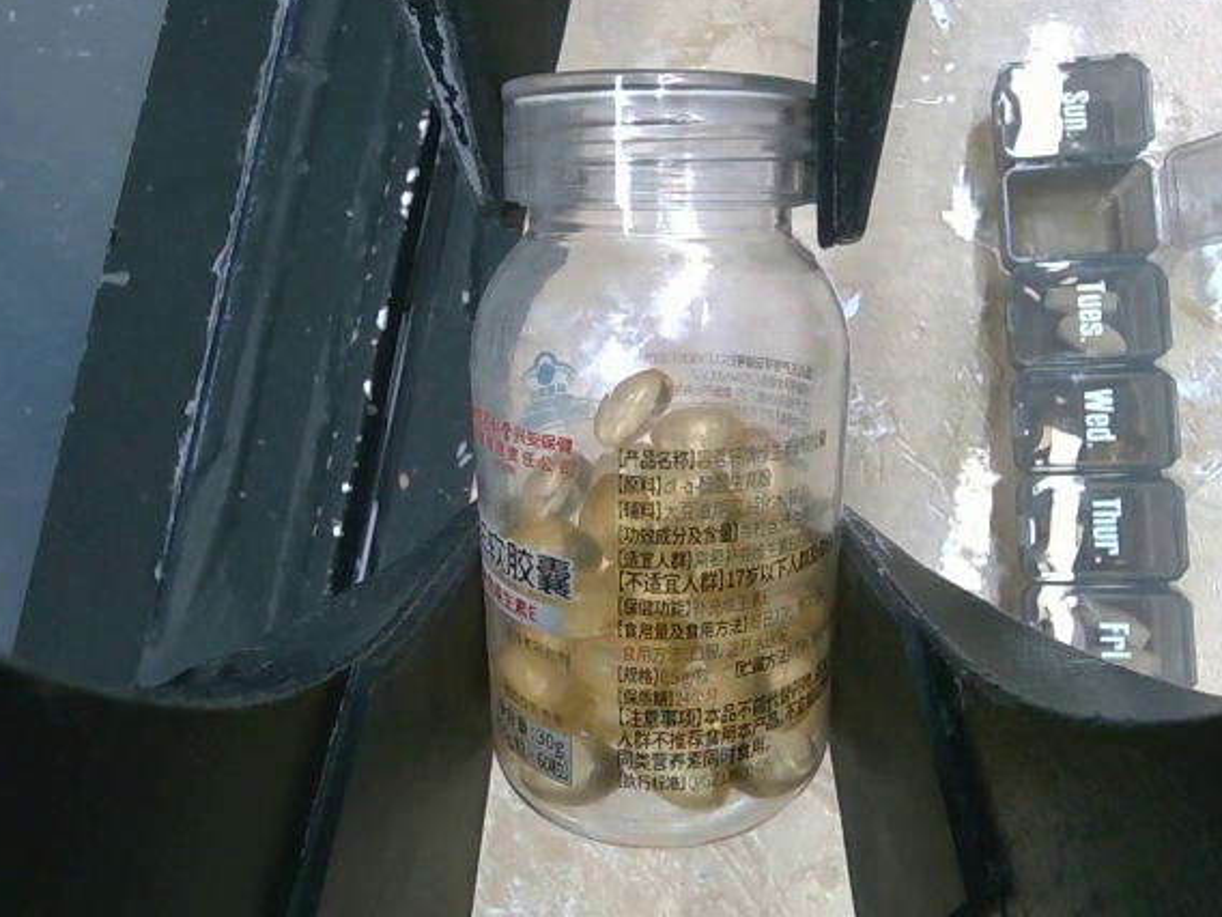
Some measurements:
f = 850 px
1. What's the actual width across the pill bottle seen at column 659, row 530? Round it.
5 cm
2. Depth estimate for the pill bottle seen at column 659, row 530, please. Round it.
10 cm
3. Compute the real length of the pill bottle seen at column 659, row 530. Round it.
9 cm
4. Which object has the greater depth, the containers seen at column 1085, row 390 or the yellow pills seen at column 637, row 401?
the containers
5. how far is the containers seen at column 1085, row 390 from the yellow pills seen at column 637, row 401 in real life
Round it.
17 cm
